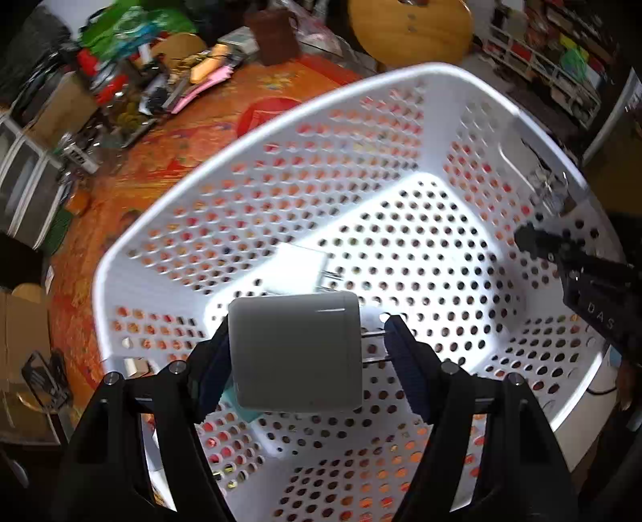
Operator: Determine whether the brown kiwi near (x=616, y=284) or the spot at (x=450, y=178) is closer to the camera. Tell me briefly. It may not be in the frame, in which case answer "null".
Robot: null
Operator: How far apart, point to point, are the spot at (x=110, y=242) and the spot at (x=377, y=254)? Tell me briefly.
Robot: 41.6 centimetres
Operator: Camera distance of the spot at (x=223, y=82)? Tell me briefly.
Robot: Around 40.6 centimetres.
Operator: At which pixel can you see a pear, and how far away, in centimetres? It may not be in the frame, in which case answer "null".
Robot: null
